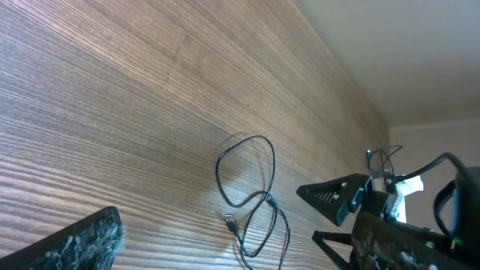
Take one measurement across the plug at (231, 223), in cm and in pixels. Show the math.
Real span ≈ 3.3 cm
Opposite edges: (226, 213), (236, 232)
Span in pixels = √((236 - 226)² + (232 - 213)²) = 21 px
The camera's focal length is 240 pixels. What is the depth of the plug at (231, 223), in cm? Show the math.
Depth = focal length · real span / span in pixels = 240 · 3.3 / 21 = 37.7 cm
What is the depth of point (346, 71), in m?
0.745
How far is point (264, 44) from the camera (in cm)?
46.4
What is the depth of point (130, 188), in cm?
26.0
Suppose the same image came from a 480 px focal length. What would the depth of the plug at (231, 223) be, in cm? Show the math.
Depth = focal length · real span / span in pixels = 480 · 3.3 / 21 = 75.4 cm
